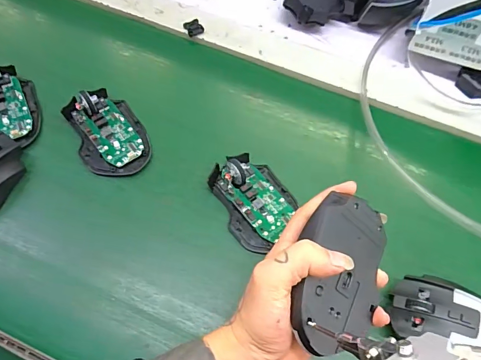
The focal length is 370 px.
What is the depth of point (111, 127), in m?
0.39
